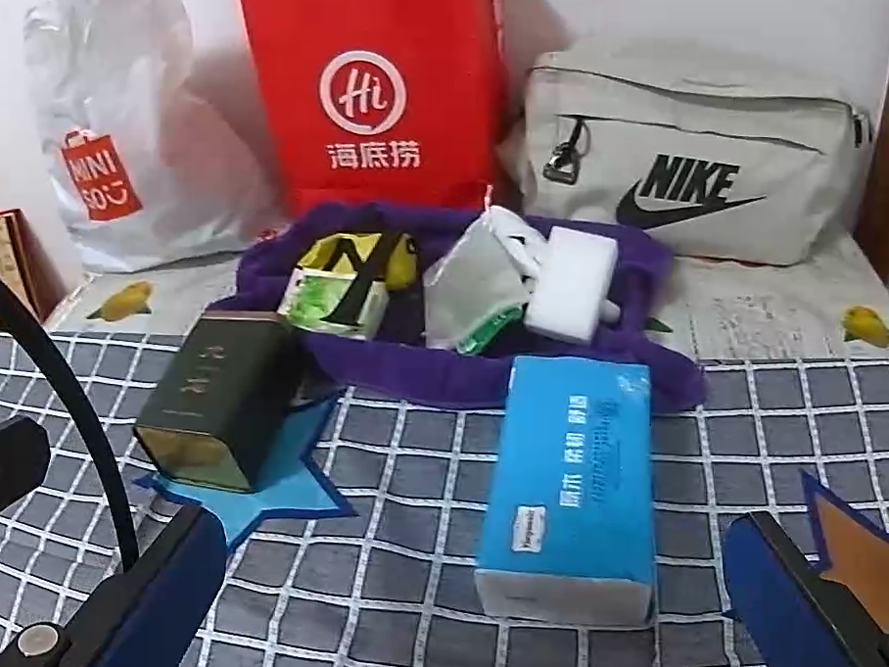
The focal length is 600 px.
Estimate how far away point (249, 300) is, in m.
0.479
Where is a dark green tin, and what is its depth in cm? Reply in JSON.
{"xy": [216, 399], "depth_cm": 36.2}
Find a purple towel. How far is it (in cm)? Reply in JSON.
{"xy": [491, 369], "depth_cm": 40.6}
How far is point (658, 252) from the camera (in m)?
0.516
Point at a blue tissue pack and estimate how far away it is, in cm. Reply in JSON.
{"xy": [571, 488], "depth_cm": 30.1}
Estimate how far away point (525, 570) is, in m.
0.270
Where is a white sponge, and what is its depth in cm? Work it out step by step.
Pixel: (567, 285)
Endpoints: (558, 338), (585, 231)
Span in pixels = sqrt((585 - 558)^2 + (338 - 231)^2) = 110 px
Physical span: about 8.4 cm
Distance from the camera = focal length * physical span / span in pixels = 600 * 8.4 / 110 = 45.8 cm
